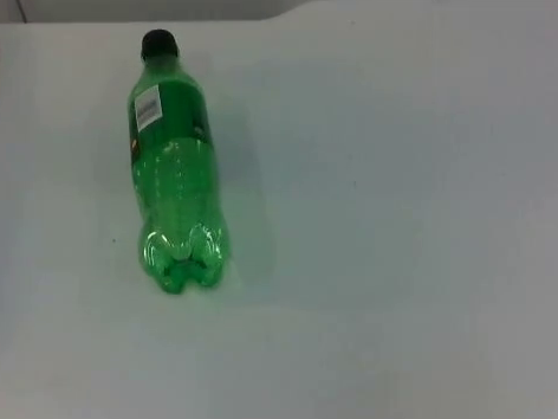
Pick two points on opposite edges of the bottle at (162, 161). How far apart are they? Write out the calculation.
Real span ≈ 6.1 cm
Edge pixels: (131, 164), (215, 157)
Span in the image = √((215 − 131)² + (164 − 157)²) = 84 px
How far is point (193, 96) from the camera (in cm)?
53.7
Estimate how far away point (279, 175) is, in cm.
56.0
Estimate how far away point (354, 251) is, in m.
0.514
